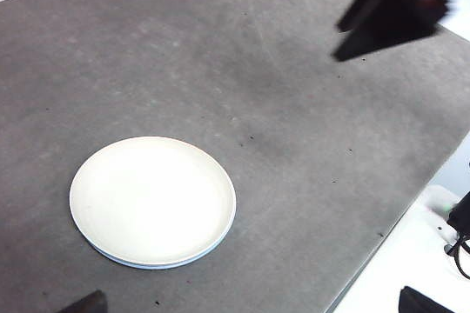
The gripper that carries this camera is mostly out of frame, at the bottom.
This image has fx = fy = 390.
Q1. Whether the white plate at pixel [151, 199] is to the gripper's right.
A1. nope

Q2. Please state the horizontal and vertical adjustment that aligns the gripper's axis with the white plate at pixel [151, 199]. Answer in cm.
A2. 13.9 centimeters to the left, 10.8 centimeters down

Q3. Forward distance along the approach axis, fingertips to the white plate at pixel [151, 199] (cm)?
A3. 39.3 centimeters

